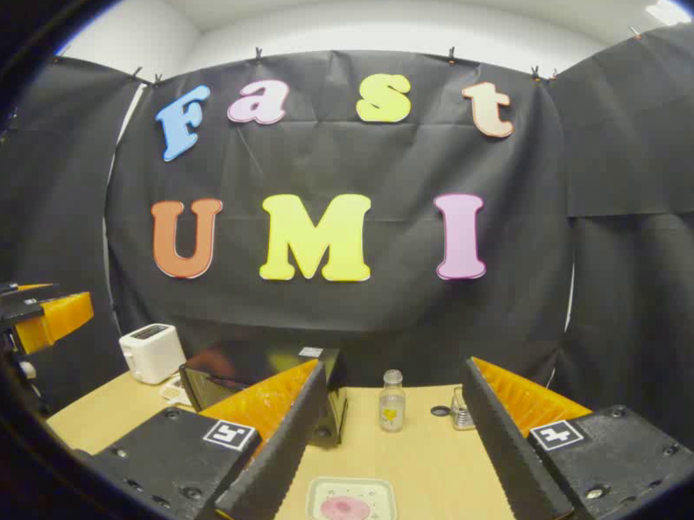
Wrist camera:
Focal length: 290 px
### If you measured from the camera, would the spot at pixel [591, 388] or the spot at pixel [362, 95] be closer?
the spot at pixel [591, 388]

### depth from camera for the spot at pixel [541, 172]
Answer in cm.
~84.4 centimeters

### How far do you reckon the spot at pixel [336, 328] is from the spot at pixel [621, 217]? Answer in cm.
~105.5 centimeters

### How far from the camera would you say the spot at pixel [478, 249] is? Answer in cm.
~85.4 centimeters

### From this vantage point, how far off is the spot at pixel [336, 328]? Answer in cm.
~89.3 centimeters

### Estimate the true distance between the spot at pixel [541, 172] and the spot at pixel [478, 249]. Answer in cm.
~47.4 centimeters

